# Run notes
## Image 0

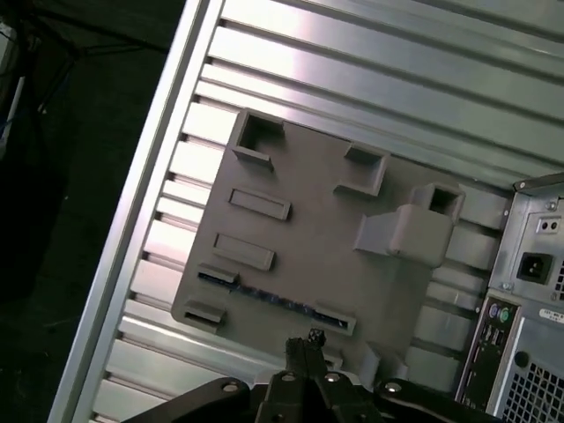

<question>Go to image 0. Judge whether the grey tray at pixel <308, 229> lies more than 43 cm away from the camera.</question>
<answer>No</answer>
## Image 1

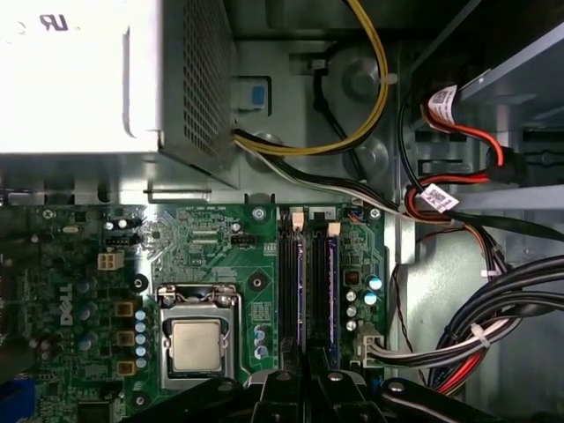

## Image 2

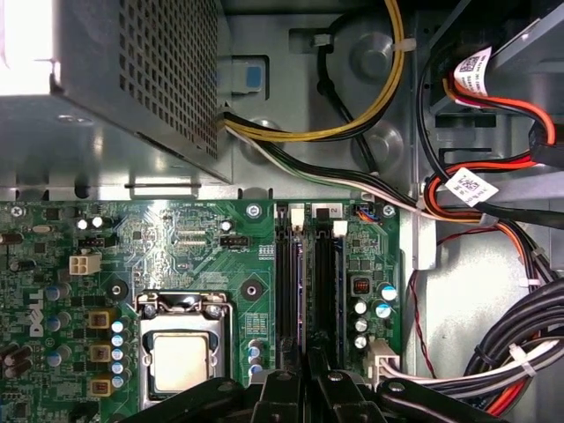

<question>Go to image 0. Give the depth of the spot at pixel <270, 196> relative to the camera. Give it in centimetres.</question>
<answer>~31.1 cm</answer>
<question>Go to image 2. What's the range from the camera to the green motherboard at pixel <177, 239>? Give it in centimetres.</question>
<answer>~19.1 cm</answer>
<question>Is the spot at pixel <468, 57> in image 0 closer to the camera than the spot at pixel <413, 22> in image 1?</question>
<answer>No</answer>
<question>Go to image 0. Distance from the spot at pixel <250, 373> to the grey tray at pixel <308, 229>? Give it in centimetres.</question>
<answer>~14.4 cm</answer>
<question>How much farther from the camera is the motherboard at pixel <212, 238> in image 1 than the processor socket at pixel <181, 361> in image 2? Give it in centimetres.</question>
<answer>3.4 cm</answer>
